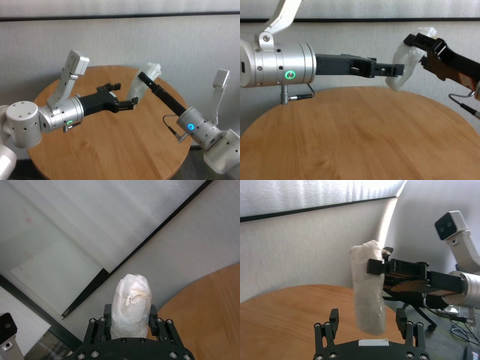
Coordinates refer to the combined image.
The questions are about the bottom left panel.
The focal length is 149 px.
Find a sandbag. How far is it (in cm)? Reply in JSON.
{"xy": [131, 304], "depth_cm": 13.6}
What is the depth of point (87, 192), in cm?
52.8
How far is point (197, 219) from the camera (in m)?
0.435
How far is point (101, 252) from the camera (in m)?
0.685
